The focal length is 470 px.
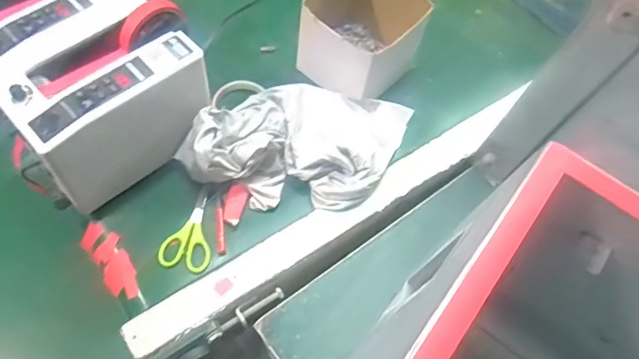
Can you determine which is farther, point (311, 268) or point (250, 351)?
point (250, 351)

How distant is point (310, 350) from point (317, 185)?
0.202 m

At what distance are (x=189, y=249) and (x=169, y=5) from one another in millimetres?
294

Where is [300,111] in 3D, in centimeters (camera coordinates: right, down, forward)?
(-2.6, -8.8, 62.2)

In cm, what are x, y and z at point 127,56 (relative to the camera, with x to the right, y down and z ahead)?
(-21.7, -13.8, 52.3)

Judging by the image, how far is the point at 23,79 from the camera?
0.490 metres

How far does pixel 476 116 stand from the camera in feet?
2.303

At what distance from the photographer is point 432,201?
2.060 ft

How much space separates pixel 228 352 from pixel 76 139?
1.400 ft

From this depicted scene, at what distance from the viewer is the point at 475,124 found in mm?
694

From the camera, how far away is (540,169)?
0.305 meters

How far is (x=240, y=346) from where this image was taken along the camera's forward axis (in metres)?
0.741

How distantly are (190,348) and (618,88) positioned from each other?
51.0 cm

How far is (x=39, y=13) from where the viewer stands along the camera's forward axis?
0.538 m

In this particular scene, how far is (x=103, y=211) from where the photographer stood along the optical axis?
22.52 inches

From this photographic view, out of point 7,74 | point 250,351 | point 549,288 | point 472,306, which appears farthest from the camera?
point 250,351

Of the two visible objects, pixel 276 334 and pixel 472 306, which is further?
pixel 276 334

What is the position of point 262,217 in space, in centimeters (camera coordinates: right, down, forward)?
(-7.4, 5.0, 59.5)

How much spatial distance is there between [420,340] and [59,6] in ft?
1.828

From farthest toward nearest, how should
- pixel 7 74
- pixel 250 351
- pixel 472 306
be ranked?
pixel 250 351
pixel 7 74
pixel 472 306

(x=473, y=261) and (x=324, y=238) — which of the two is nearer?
(x=473, y=261)

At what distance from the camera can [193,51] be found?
0.533 meters

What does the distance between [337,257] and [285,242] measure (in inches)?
2.67
